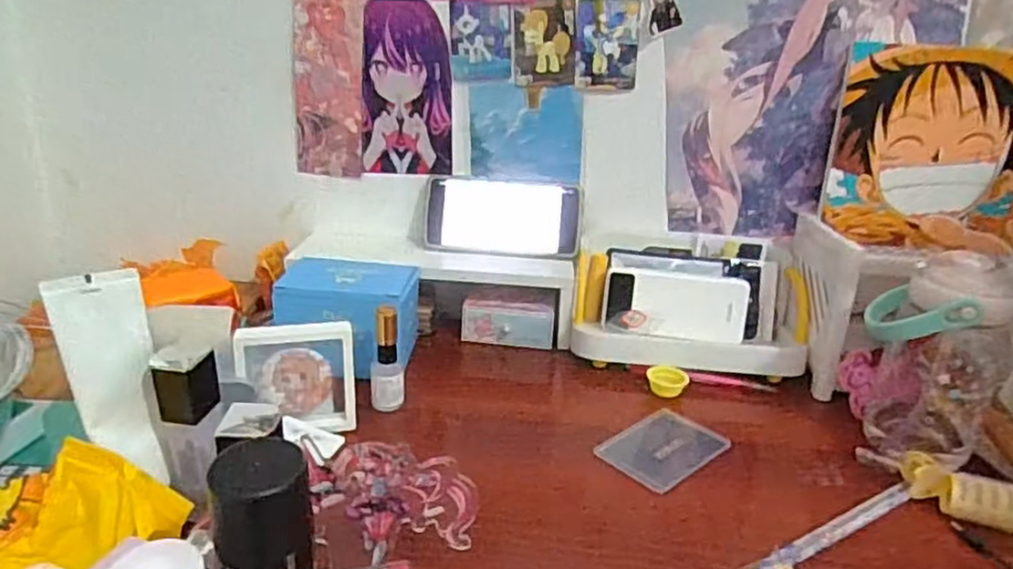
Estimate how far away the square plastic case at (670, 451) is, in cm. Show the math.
Opposite edges: (593, 454), (731, 443)
Physical span across the view ≈ 11.3 cm
Span in the image = √((731 - 593)² + (454 - 443)²) = 138 px
Focal length ≈ 700 px
Depth = focal length × physical span / span in the image = 700 × 11.3 / 138 = 57.3 cm
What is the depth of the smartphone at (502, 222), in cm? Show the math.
Opposite edges: (425, 212), (578, 223)
Physical span across the view ≈ 16.5 cm
Span in the image = √((578 - 425)² + (223 - 212)²) = 153 px
Depth = focal length × physical span / span in the image = 700 × 16.5 / 153 = 75.5 cm
